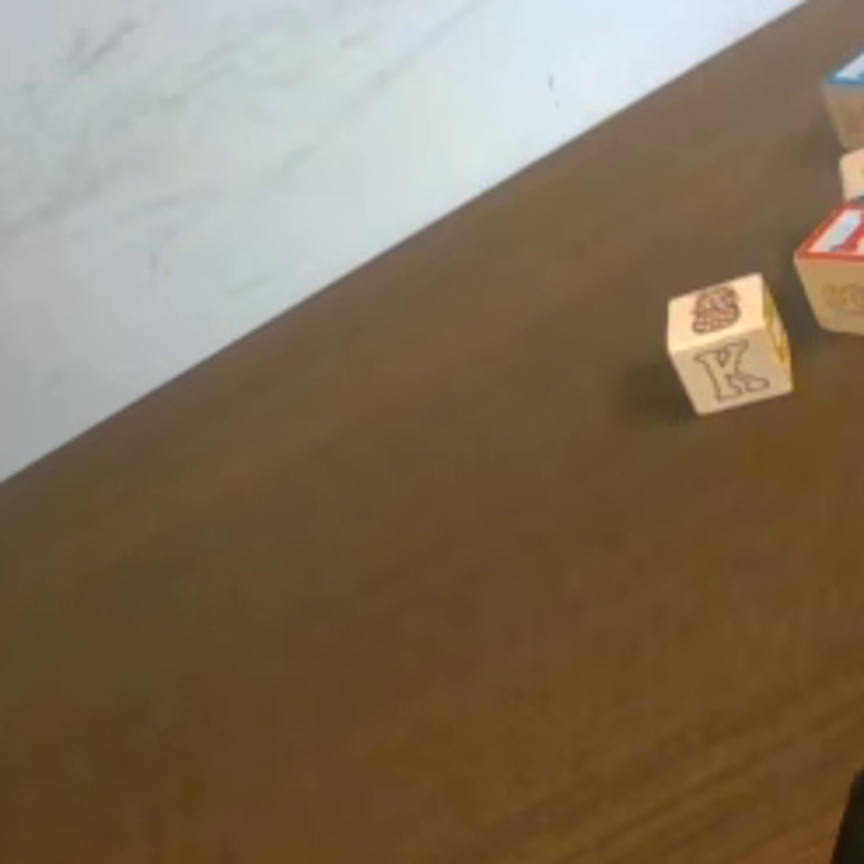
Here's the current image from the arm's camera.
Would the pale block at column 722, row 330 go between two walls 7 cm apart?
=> Yes.
